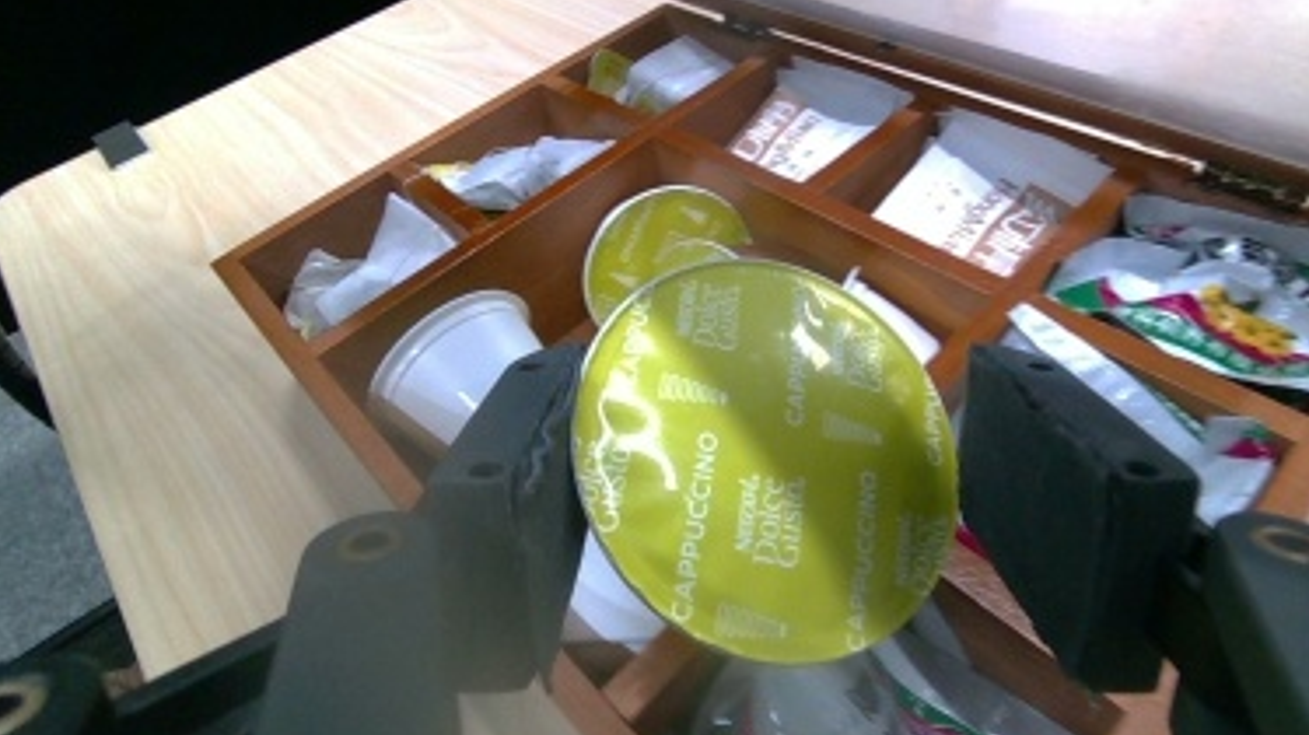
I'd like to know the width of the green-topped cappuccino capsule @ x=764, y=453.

4 cm or so.

